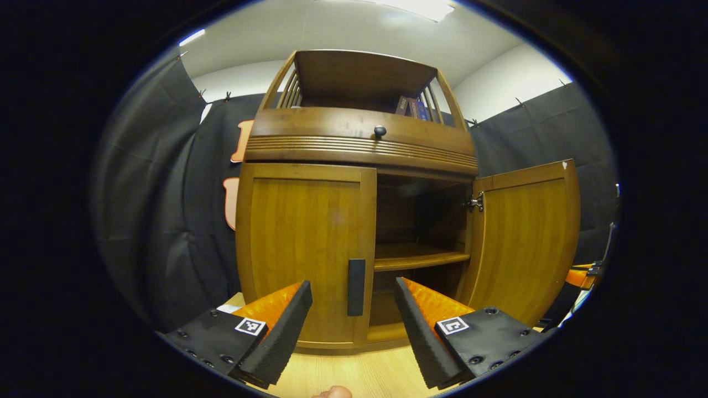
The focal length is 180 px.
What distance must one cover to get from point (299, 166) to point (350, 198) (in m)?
0.119

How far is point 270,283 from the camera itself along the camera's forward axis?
29.5 cm

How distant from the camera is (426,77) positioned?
54.4cm

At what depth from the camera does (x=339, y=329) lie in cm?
31.1

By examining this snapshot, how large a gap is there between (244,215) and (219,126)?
3.154 ft

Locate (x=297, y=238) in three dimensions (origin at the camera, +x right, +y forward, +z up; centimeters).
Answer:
(-10.3, 31.3, -7.6)

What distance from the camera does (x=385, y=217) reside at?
670 mm

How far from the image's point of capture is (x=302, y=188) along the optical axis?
318 mm

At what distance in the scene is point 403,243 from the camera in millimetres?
617

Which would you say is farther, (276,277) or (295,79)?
(295,79)

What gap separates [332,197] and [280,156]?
138 mm

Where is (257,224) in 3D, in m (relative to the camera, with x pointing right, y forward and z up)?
(-0.182, 0.300, -0.047)

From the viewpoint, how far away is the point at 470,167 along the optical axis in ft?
1.200

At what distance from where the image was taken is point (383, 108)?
81.2 centimetres

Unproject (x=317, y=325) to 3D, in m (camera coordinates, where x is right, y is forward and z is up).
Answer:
(-0.081, 0.304, -0.316)

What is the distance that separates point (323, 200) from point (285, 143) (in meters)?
0.153

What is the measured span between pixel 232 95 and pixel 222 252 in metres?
1.247

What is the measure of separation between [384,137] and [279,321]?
0.379m

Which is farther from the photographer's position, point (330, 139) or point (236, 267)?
point (236, 267)

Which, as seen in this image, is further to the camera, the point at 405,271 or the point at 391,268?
the point at 405,271

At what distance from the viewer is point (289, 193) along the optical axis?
0.314 m

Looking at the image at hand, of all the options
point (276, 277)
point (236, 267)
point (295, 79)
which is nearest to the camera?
point (276, 277)

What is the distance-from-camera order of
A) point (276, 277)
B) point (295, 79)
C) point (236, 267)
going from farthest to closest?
1. point (236, 267)
2. point (295, 79)
3. point (276, 277)
